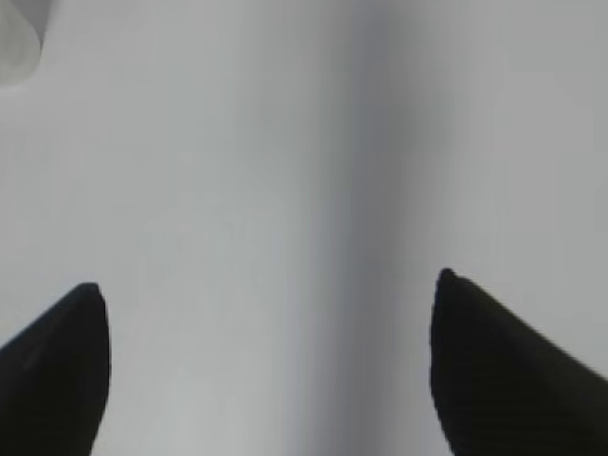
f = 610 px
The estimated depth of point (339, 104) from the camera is 40.2 cm.
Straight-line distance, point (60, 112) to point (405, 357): 27.4 cm.
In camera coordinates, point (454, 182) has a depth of 40.4 cm.
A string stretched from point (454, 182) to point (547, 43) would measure 11.0 cm.
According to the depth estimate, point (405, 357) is 40.2 cm from the camera.
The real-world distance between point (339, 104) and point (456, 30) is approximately 9.2 cm.
